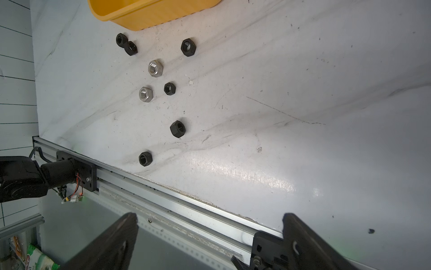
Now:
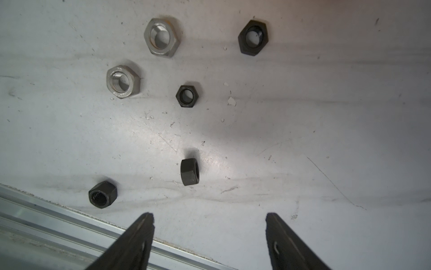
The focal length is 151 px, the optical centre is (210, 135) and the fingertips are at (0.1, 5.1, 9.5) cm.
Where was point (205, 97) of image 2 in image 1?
[178, 86]
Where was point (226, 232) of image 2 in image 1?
[215, 175]
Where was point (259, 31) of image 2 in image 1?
[187, 42]
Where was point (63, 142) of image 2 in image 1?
[130, 135]
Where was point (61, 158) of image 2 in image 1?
[130, 144]
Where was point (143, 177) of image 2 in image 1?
[161, 144]
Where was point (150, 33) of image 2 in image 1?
[149, 68]
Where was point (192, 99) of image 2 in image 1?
[171, 89]
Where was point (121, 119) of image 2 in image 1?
[148, 114]
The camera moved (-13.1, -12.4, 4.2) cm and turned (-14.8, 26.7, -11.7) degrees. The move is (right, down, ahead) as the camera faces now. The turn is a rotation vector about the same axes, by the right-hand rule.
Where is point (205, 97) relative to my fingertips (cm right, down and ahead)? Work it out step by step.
In image 1: (178, 86)
Lens distortion: small
With the camera's turn undone = (178, 86) rotated by (14.8, -26.7, 11.7) degrees = (98, 0)
Parallax in x = 98 − 205 = -107 px
Pixels from centre = 98 − 210 = -112 px
Depth = (focal length × move right − pixels from centre × move ahead) / parallax = (151 × (-13.1) − (-112) × 4.2) / (-107) = (-1978.1 − (-470.4)) / (-107) = -1507.7 / (-107) = 14.1 cm
Right of the camera ≈ -0.4 cm
Down from the camera ≈ -3.3 cm
From the fingertips = (right, down, depth) − fingertips = (-0.4, -3.3, 14.1) − (0.1, 5.1, 9.5) = (-0.5, -8.4, 4.6) cm
Would closing now pinch that exact spot? no
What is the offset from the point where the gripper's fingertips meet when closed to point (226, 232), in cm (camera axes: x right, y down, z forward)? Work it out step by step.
In image 1: (215, 175)
Lens distortion: small
With the camera's turn undone = (215, 175) rotated by (14.8, -26.7, 11.7) degrees = (136, 129)
Parallax in y = 129 − 232 = -103 px
Pixels from centre = 129 − 135 = -6 px
Depth = (focal length × move down − pixels from centre × move ahead) / parallax = (151 × (-12.4) − (-6) × 4.2) / (-103) = (-1872.4 − (-25.2)) / (-103) = -1847.2 / (-103) = 17.9 cm
Right of the camera ≈ 2.0 cm
Down from the camera ≈ 10.8 cm
From the fingertips = (right, down, depth) − fingertips = (2.0, 10.8, 17.9) − (0.1, 5.1, 9.5) = (1.9, 5.7, 8.4) cm
Would closing now pinch that exact spot? no
